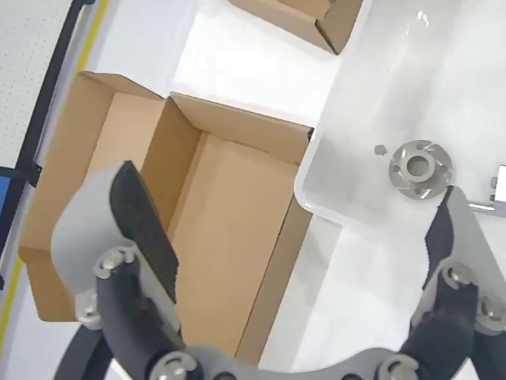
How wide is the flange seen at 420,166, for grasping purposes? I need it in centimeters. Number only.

5.4

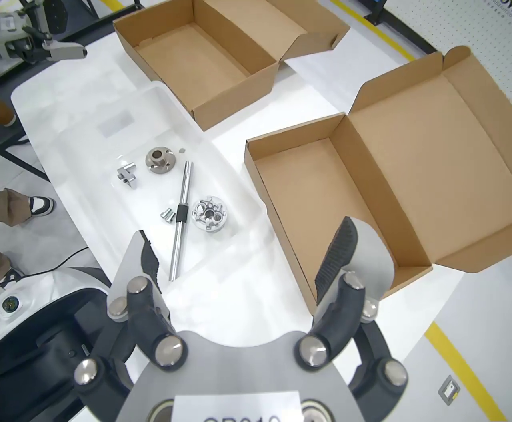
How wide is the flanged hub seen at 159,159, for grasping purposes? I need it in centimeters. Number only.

5.2

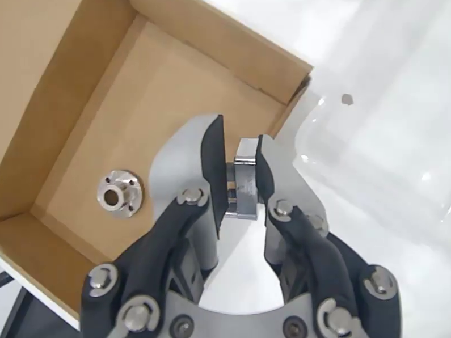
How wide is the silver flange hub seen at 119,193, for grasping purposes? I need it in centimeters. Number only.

5.5

